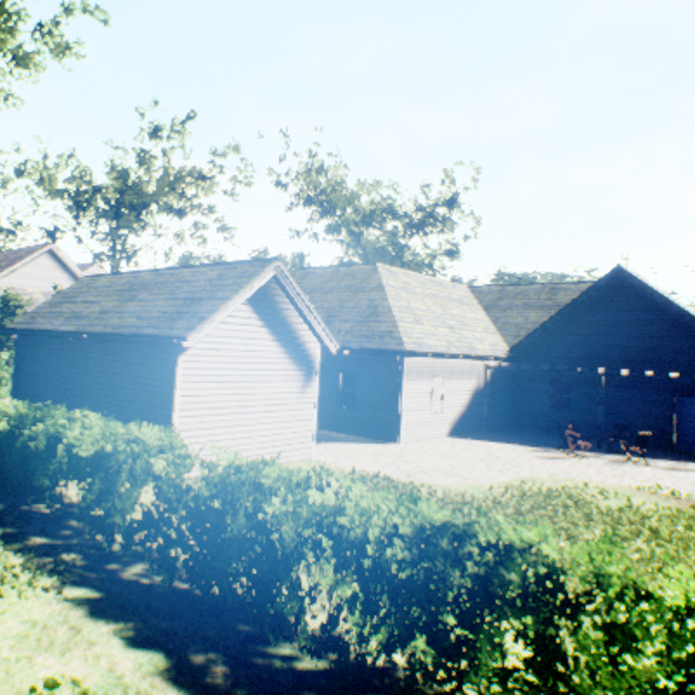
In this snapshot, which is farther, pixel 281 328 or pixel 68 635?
pixel 281 328

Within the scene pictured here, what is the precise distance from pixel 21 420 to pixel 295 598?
776cm

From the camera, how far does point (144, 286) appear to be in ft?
57.1

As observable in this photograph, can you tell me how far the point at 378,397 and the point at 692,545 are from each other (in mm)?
11743

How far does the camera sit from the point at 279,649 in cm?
647

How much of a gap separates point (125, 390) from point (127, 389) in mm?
95

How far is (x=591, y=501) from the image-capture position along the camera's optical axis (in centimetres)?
1439

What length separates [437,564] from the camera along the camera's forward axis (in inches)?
206

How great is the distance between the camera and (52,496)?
9.66m

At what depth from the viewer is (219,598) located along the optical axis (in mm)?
7514

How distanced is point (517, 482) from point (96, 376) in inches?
483

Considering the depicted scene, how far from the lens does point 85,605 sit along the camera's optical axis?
6741mm

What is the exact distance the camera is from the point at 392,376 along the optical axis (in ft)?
70.3

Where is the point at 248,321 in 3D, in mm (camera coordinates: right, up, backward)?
(-2742, 752, -14988)

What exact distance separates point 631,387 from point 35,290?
4820 centimetres

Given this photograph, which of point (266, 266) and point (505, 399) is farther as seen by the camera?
point (505, 399)

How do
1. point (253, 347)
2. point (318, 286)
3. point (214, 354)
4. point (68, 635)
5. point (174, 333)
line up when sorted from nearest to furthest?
point (68, 635) < point (174, 333) < point (214, 354) < point (253, 347) < point (318, 286)

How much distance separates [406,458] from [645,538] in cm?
776

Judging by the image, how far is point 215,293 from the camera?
1440 cm

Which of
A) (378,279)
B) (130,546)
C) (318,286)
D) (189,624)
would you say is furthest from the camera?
(318,286)

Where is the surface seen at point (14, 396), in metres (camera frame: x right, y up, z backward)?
(-11.85, -1.69, -19.03)

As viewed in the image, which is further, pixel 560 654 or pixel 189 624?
pixel 189 624

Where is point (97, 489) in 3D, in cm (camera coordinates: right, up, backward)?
(-402, -225, -884)
